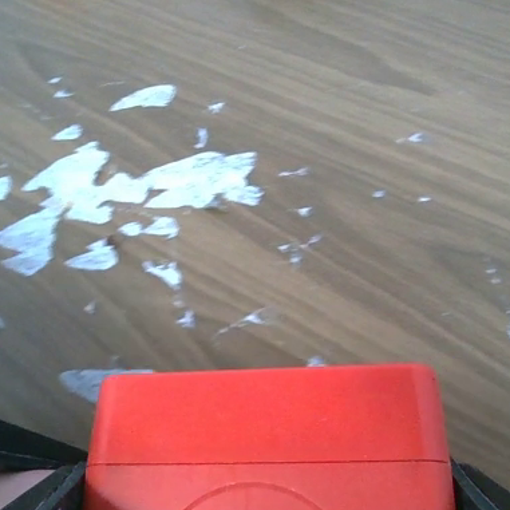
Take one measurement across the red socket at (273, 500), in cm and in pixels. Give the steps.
True span ≈ 5.7 cm
Edges: (83, 500), (453, 500)
Span in pixels = 453 - 83 = 370 px
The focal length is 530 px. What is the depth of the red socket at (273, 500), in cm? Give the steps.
Depth = focal length · true span / span in pixels = 530 · 5.7 / 370 = 8.2 cm
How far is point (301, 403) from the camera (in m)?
0.084
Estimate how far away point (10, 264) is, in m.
0.189
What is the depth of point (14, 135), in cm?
22.2
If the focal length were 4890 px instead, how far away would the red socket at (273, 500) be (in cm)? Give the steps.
Depth = focal length · true span / span in pixels = 4890 · 5.7 / 370 = 75.3 cm
